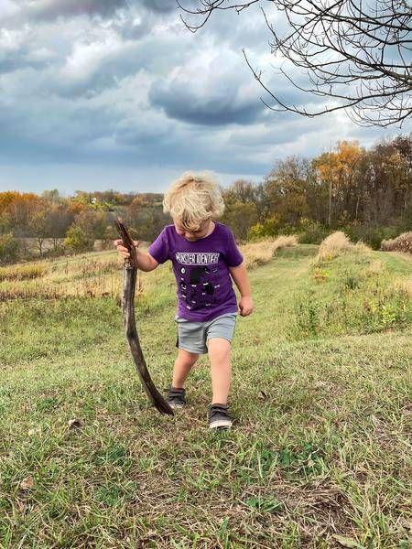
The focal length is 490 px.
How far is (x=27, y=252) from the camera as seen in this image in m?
46.4

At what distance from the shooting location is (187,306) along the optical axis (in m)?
3.18

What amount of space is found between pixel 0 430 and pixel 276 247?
23629 mm

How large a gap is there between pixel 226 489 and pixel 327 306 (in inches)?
341

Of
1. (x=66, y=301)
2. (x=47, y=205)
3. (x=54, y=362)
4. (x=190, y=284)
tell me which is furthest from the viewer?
(x=47, y=205)

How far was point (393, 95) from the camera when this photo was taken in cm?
373

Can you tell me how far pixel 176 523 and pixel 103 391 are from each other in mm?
1728

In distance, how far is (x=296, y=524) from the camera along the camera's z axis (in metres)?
2.01

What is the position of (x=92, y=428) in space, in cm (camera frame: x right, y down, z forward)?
(-67, 91, 290)

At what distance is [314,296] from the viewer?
41.1 feet

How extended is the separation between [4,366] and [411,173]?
46.5 meters

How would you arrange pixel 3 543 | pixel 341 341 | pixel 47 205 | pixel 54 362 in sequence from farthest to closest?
1. pixel 47 205
2. pixel 54 362
3. pixel 341 341
4. pixel 3 543

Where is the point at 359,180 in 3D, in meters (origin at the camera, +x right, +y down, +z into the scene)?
(14.91, -9.13, 47.62)

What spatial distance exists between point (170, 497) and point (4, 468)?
902 mm

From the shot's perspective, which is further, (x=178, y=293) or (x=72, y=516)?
(x=178, y=293)

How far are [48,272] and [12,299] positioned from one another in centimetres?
804

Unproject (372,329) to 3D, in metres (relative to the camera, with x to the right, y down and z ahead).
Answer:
(2.79, 0.93, 8.23)

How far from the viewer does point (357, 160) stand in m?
48.2

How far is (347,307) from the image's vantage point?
10117 mm

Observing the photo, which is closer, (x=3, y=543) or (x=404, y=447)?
(x=3, y=543)

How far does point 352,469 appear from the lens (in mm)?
2344

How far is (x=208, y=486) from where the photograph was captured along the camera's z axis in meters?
2.29
